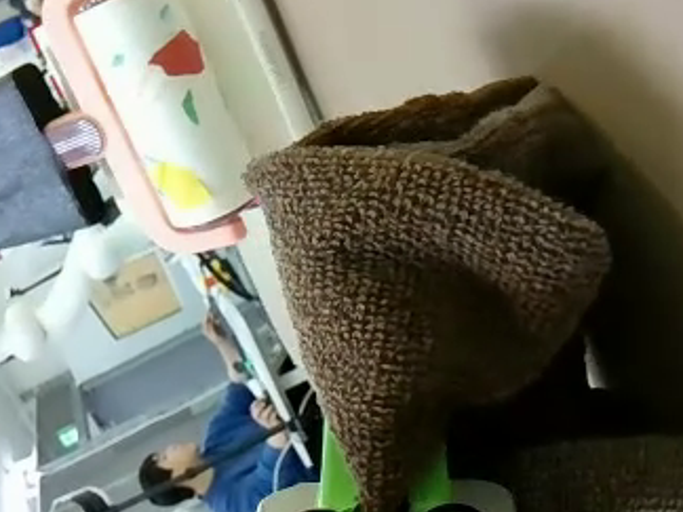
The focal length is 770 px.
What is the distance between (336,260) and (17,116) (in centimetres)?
25.4

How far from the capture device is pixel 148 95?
28.8 cm

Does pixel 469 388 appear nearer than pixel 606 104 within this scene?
Yes

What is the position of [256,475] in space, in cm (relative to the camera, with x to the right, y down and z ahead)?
(-29.3, 79.3, 269.2)

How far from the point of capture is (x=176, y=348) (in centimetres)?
610.2

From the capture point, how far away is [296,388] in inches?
93.82

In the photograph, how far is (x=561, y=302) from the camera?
12.0 centimetres

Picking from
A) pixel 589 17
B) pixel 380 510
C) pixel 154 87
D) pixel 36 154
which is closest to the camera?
pixel 380 510

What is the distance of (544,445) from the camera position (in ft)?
0.430

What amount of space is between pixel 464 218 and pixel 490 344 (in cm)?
2.1

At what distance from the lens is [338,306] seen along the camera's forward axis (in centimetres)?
11.5

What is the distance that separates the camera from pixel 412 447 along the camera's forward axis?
4.44 inches

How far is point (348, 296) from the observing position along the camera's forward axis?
0.114m

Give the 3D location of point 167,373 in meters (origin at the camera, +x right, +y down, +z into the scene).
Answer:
(-1.379, 0.959, 6.026)

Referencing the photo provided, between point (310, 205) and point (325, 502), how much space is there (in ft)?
0.149

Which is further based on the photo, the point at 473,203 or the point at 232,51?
the point at 232,51

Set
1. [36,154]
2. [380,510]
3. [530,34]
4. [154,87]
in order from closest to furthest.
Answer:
[380,510]
[530,34]
[154,87]
[36,154]

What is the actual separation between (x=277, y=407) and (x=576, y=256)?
2351mm

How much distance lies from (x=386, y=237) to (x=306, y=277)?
0.014 metres

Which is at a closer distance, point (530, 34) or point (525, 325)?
point (525, 325)

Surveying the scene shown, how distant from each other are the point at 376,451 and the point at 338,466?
0.012 metres

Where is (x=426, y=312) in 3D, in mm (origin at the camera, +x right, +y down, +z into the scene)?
(13, 9, 115)

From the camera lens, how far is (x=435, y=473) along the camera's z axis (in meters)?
0.114
